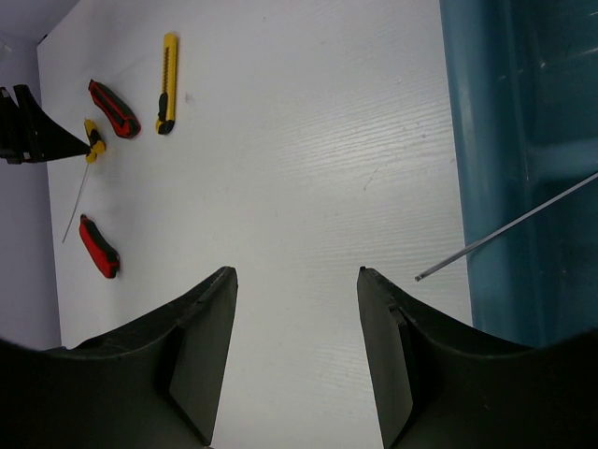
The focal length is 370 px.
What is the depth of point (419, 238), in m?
0.287
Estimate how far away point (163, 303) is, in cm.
50.6
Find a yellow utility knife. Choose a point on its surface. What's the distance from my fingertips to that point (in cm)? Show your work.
Where the fingertips would meet: pixel (295, 274), depth ≈ 14.9 cm
Yellow utility knife: pixel (164, 123), depth ≈ 47.6 cm
Ahead = object depth - fingertip depth = 47.6 - 14.9 = 32.7 cm
Right of the fingertips ≈ -17.0 cm
Down from the fingertips ≈ -14.9 cm
Distance = sqrt(ahead^2 + right^2 + down^2) = sqrt(32.7^2 + (-17.0)^2 + (-14.9)^2) = 39.8 cm
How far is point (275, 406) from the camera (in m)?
0.386
